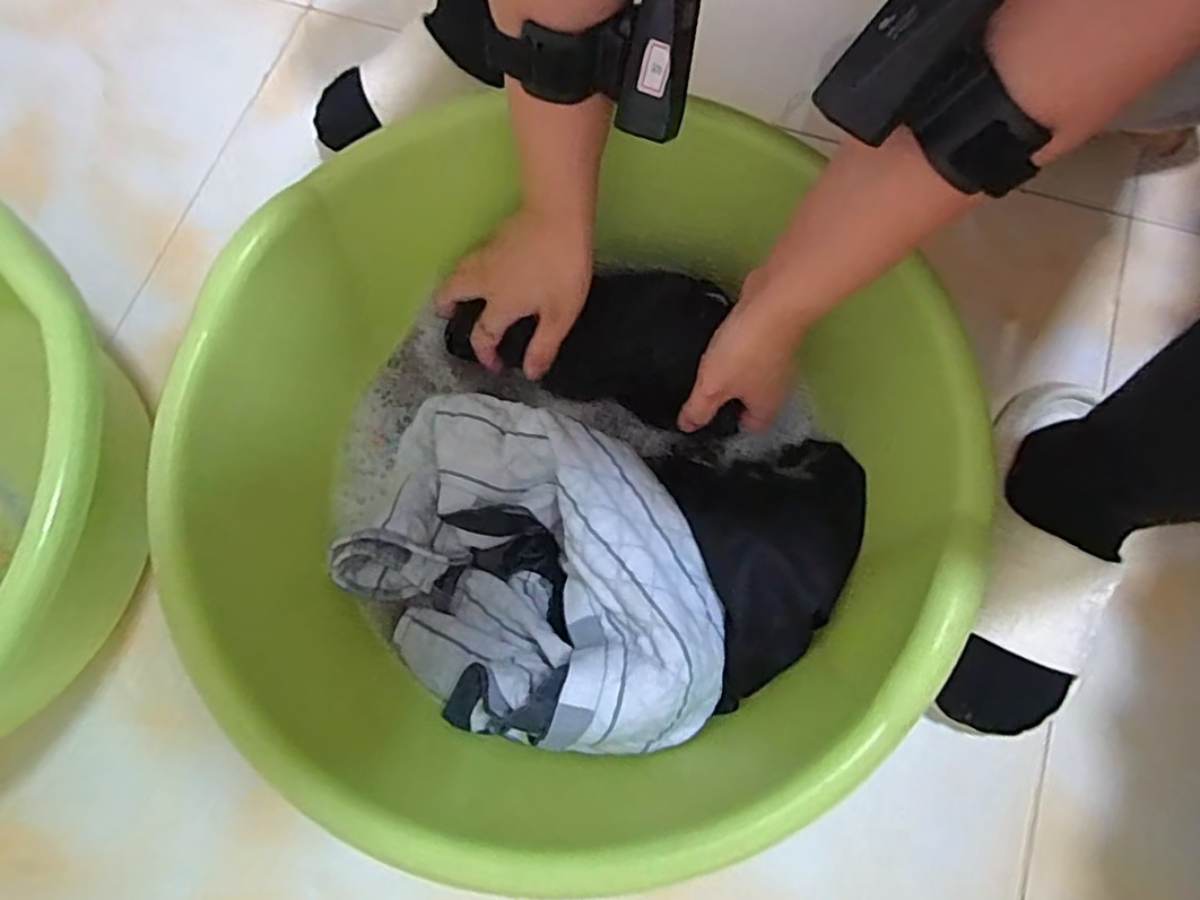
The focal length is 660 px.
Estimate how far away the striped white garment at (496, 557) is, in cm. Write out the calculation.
Edge pixels: (331, 572), (707, 572)
True size ~ 24.6 cm
Size in the image = 707 - 331 = 376 px
Distance from the camera = focal length * true size / size in the image = 660 * 24.6 / 376 = 43.2 cm
